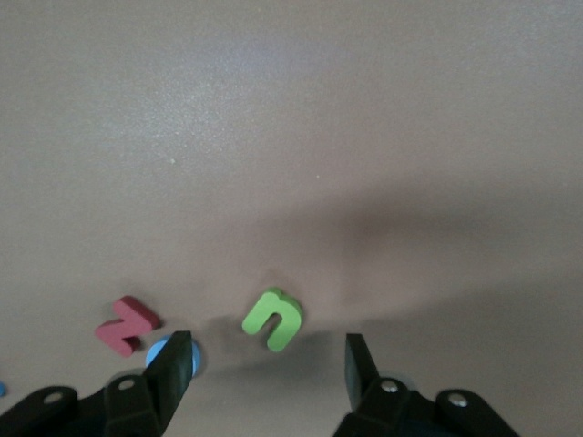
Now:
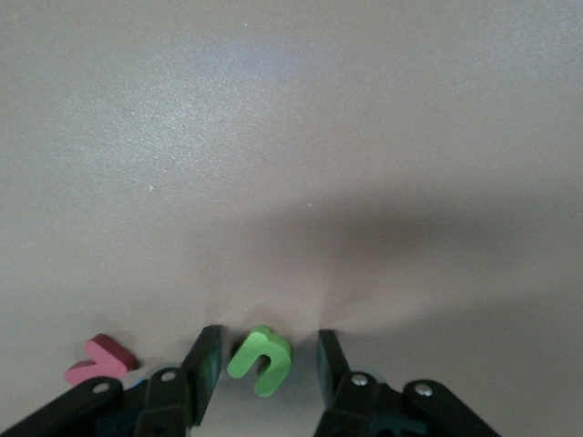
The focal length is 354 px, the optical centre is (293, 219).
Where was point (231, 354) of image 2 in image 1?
[247, 312]
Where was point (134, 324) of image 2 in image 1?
[157, 287]
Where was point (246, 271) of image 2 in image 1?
[259, 238]
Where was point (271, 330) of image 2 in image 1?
[282, 292]
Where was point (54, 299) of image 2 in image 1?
[85, 264]
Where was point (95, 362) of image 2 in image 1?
[123, 320]
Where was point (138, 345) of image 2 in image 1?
[161, 306]
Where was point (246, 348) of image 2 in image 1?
[260, 306]
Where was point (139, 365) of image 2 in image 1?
[162, 324]
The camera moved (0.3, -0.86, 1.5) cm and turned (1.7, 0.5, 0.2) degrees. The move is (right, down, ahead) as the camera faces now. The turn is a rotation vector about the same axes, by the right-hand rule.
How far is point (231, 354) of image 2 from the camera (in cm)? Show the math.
In image 1: (247, 312)
Lens distortion: small
Without the rotation = (247, 312) rotated by (-1.7, -0.5, -0.2) degrees = (244, 324)
Parallax in y = 324 − 354 = -30 px
Pixels from centre = 324 − 219 = 105 px
Depth = (focal length × move down − pixels from centre × move ahead) ÷ parallax = (354 × (-0.86) − 105 × 1.5) ÷ (-30) = (-304.44 − 157.5) ÷ (-30) = -461.94 ÷ (-30) = 15.4 cm
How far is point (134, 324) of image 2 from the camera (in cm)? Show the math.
In image 1: (157, 287)
Lens distortion: small
Without the rotation = (157, 287) rotated by (-1.7, -0.5, -0.2) degrees = (153, 299)
Parallax in y = 299 − 324 = -25 px
Pixels from centre = 299 − 219 = 80 px
Depth = (focal length × move down − pixels from centre × move ahead) ÷ parallax = (354 × (-0.86) − 80 × 1.5) ÷ (-25) = (-304.44 − 120) ÷ (-25) = -424.44 ÷ (-25) = 17.0 cm
